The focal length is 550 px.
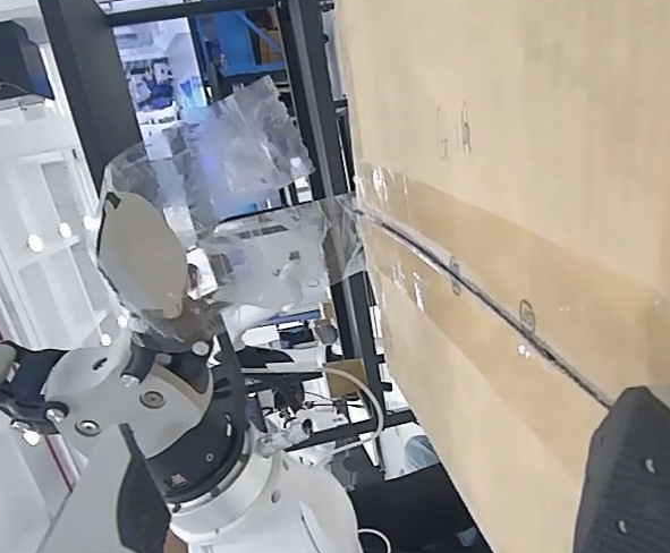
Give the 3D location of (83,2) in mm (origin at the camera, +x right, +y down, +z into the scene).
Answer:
(-387, -410, 949)

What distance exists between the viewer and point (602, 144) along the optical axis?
0.10m

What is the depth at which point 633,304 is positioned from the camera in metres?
0.10

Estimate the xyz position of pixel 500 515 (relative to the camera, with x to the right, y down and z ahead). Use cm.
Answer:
(6.4, 9.8, 20.2)

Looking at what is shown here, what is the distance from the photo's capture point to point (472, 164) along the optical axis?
0.537ft

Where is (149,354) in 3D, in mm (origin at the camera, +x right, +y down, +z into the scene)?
(-93, 42, 281)

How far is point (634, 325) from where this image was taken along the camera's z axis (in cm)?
9.8

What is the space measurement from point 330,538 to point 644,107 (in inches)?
13.24

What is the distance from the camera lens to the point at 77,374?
0.29 meters

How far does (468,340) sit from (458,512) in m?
0.92

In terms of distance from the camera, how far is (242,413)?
1.069 ft

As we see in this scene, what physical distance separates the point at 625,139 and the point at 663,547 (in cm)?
6.9

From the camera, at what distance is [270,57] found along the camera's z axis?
11.894ft

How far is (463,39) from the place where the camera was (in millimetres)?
154

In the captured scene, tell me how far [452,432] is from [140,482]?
0.17 meters

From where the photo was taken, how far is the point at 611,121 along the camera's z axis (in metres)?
0.10

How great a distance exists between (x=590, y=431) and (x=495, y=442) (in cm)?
7.3
